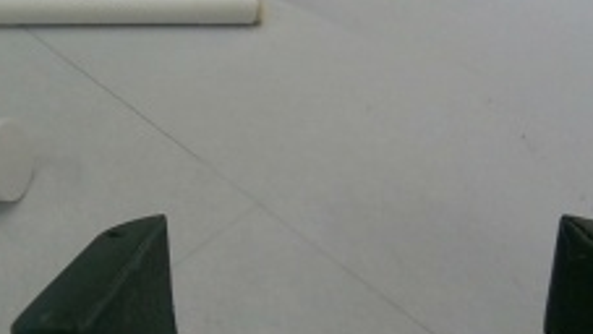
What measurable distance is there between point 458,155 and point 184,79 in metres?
0.11

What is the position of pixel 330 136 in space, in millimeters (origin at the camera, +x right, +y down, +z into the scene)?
(12, -10, 202)

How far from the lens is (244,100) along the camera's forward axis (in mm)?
217

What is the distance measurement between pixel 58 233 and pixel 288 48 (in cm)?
12.0

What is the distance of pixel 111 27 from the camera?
25.6cm

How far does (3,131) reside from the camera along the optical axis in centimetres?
17.2

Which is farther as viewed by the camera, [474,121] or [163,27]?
[163,27]

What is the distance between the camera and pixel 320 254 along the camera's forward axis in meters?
0.16

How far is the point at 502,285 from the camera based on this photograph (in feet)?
0.51

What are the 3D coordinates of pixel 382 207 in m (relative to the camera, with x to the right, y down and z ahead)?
(0.027, 0.013, 0.177)

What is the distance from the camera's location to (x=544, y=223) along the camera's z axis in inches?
6.80

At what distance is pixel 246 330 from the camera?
0.15 meters

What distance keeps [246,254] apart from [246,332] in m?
0.03

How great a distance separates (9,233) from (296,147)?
9.5 cm

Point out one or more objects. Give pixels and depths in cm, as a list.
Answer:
- white stick (90,11): 25.4 cm

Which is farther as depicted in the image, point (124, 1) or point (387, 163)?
point (124, 1)

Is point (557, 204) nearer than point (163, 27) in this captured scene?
Yes

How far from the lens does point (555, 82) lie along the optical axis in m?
0.22
